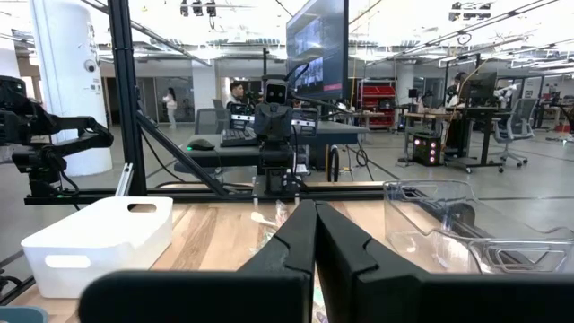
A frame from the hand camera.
- In gripper-forward terms, how far away is the white bin @ column 128, row 243 from the tips (m)? Roughly is fine.
- 0.22 meters
- Which way should you move, and how far in each direction, so you point directly at the white bin @ column 128, row 243 (m)? Roughly is fine.
- 0.22 meters to the left, 0.18 meters down
